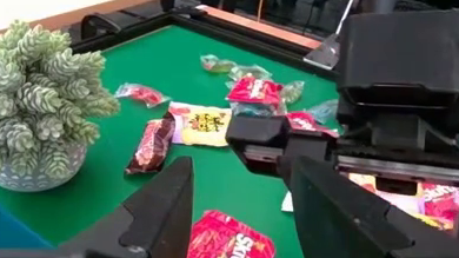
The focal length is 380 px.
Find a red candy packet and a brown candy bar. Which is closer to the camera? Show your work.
Red candy packet: pixel (227, 245), depth ≈ 31.8 cm
Brown candy bar: pixel (151, 152), depth ≈ 39.6 cm
Compare the depths: 31.8 < 39.6
Answer: red candy packet
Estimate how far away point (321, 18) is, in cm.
326.0
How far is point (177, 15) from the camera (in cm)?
78.0
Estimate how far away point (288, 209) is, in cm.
37.1
